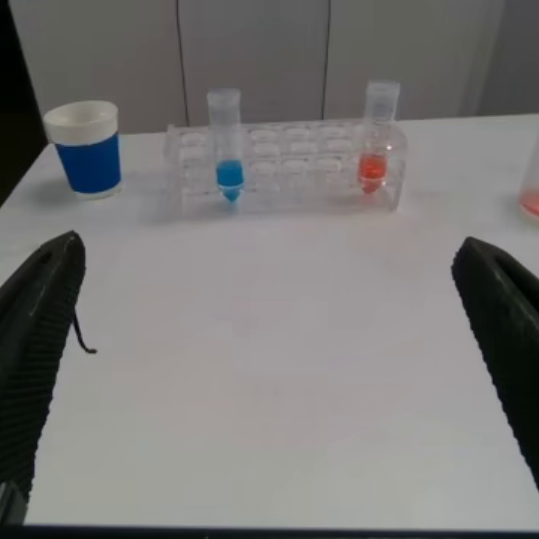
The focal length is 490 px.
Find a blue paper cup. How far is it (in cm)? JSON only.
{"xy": [80, 122], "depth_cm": 53.8}
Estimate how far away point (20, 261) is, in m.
0.463
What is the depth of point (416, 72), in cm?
117.7
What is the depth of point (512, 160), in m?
0.579
